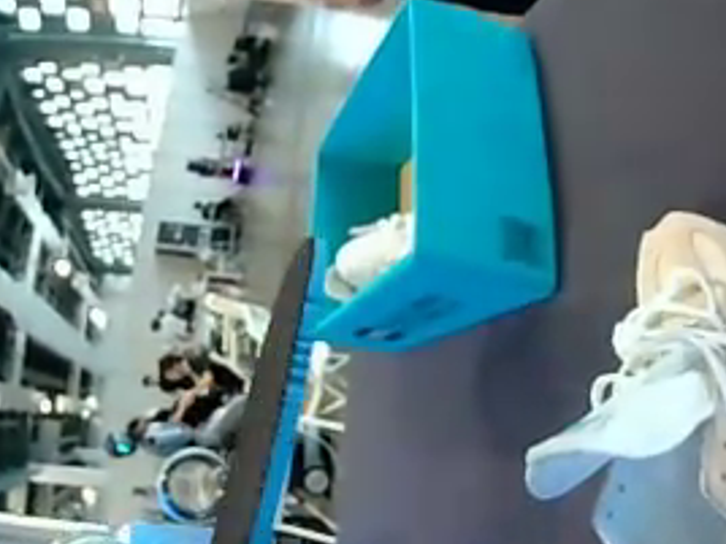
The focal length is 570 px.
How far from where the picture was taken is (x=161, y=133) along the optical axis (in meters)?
7.36

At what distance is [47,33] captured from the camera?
6636mm

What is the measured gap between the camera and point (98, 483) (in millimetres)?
6277

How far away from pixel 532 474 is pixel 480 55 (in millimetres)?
444

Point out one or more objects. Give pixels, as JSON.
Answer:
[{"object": "insole", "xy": [247, 523]}]

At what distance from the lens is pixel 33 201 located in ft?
24.05

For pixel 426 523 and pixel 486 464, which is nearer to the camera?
pixel 486 464

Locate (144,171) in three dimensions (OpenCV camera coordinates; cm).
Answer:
(-305.1, -156.2, 775.6)

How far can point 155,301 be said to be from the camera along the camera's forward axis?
7.26m

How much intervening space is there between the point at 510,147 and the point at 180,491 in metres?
3.10

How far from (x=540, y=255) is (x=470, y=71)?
0.621ft

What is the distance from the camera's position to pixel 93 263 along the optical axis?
7743mm

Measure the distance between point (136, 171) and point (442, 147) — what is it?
8103 millimetres

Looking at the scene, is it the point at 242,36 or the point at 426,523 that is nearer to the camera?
the point at 426,523

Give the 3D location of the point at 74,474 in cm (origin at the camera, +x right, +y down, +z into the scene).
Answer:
(-373.3, 249.2, 633.7)

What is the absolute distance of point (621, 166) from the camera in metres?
0.43

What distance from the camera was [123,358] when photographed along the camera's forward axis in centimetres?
701.3

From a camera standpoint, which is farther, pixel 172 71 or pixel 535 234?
pixel 172 71
